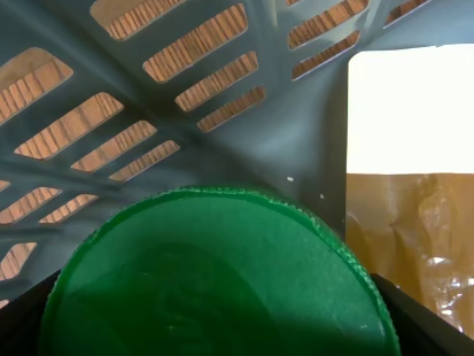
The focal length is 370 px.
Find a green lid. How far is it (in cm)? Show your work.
Position in the image: (216, 279)
Endpoints: (61, 275), (369, 277)
Size in the image = √((369 - 61)² + (277 - 275)²) = 308 px
Actual size ≈ 5.7 cm
Depth = focal length × actual size / size in the image = 370 × 5.7 / 308 = 6.8 cm
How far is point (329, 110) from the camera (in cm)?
14.6
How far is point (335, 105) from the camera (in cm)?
14.5
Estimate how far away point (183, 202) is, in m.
0.070
